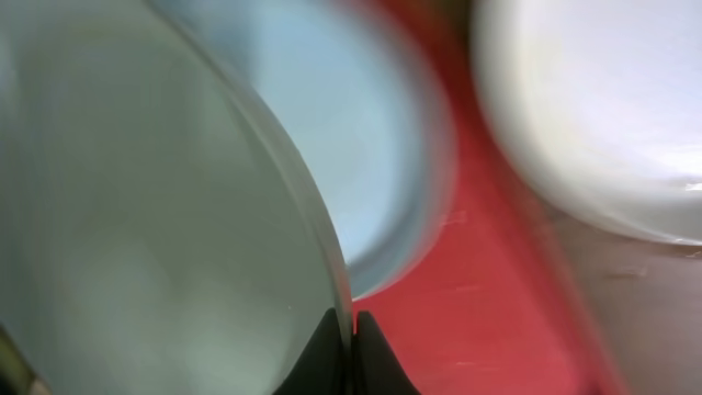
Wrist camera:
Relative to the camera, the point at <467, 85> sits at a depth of 17 centimetres.
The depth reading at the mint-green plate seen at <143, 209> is 11 centimetres.
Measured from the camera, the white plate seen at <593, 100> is 16 centimetres away.
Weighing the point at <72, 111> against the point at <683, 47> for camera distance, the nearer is the point at <72, 111>.
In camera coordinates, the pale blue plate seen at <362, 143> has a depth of 20 centimetres.
